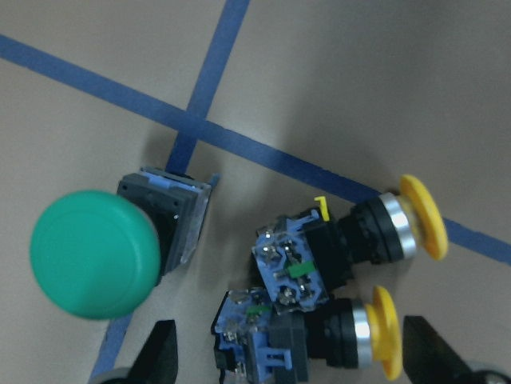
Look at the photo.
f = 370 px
- Find the depth of the green button @ <94, 247>.
a) 0.441m b) 0.103m c) 0.213m d) 0.050m
- b
- The green button @ <94, 247> width?
a) 0.058m b) 0.036m
- b
